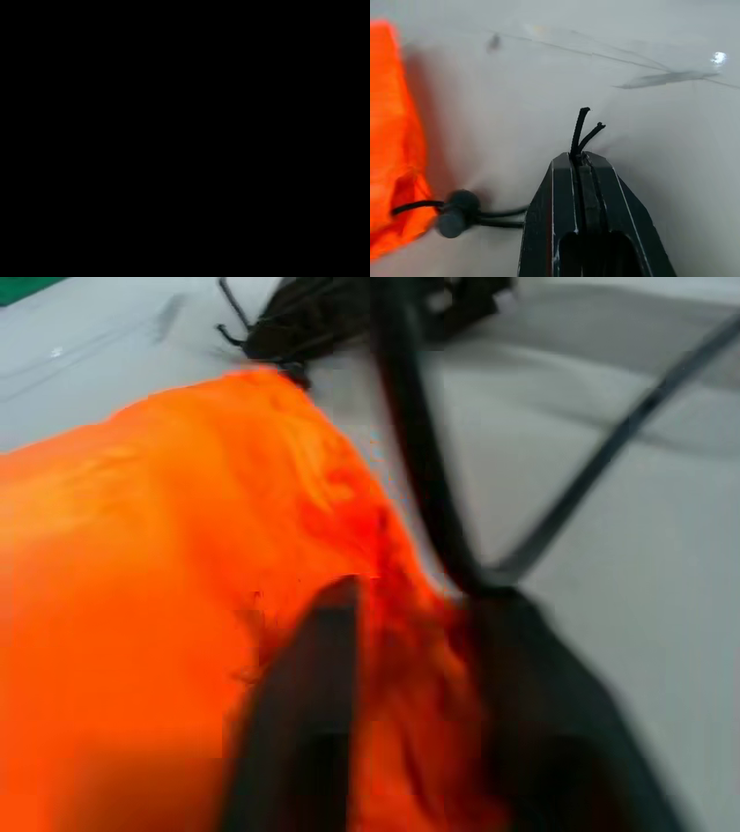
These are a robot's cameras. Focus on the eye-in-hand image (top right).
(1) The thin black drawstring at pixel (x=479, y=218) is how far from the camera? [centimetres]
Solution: roughly 10.1 centimetres
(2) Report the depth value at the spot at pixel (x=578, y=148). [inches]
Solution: roughly 4.4 inches
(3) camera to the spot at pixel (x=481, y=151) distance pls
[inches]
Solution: roughly 5.0 inches
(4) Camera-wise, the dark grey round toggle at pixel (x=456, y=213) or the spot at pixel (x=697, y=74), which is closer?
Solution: the dark grey round toggle at pixel (x=456, y=213)
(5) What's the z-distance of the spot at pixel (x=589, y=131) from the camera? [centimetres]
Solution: roughly 12.1 centimetres
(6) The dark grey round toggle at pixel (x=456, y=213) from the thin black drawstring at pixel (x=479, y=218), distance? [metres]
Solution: roughly 0.010 metres
